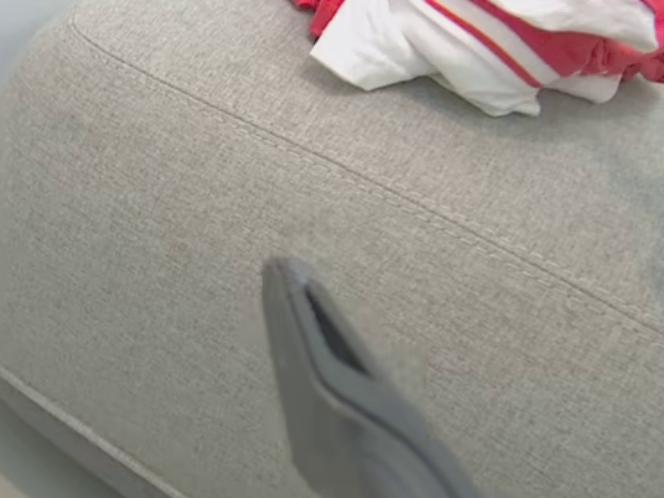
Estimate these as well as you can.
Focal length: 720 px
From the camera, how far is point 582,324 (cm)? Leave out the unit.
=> 31.9
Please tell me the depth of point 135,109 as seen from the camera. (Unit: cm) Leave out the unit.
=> 33.0
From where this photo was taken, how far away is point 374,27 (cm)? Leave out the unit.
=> 33.2
